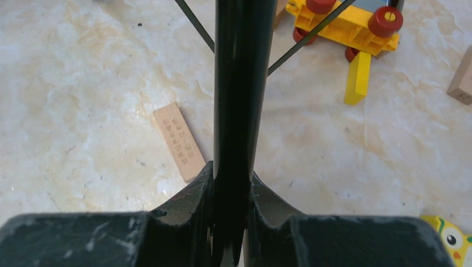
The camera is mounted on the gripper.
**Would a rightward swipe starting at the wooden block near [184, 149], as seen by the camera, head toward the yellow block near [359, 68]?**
yes

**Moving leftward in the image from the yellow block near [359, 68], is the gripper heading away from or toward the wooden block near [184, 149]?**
toward

